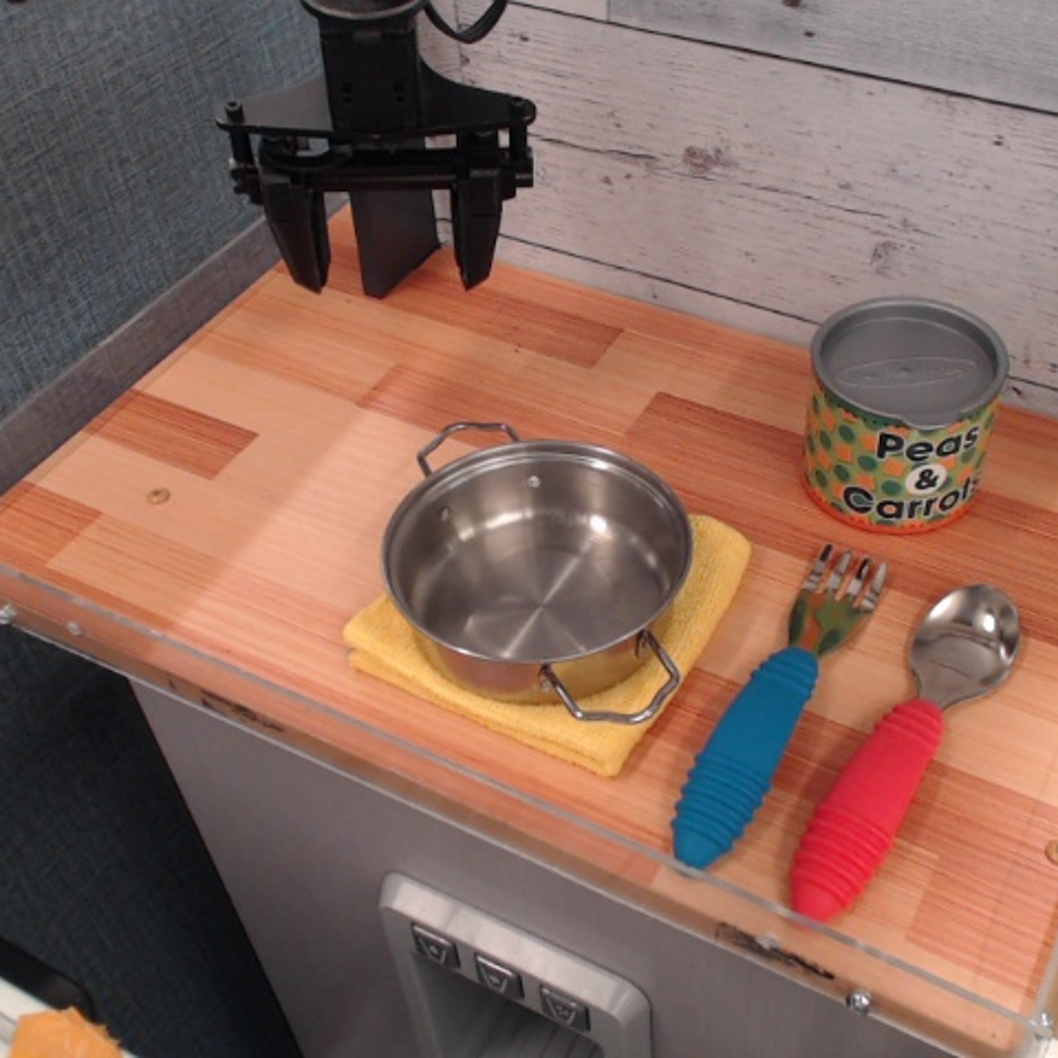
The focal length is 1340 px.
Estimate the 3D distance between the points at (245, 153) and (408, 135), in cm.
5.6
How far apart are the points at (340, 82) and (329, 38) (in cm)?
1.5
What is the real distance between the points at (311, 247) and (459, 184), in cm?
5.8
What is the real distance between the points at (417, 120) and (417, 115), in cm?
0.2
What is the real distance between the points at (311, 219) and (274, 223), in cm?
1.3
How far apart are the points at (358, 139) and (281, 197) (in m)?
0.034
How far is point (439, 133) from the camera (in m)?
0.439
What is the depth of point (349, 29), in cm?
40.7
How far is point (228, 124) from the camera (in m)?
0.432
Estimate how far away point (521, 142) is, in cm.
45.3
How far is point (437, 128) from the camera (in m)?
0.437
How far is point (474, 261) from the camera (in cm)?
47.5
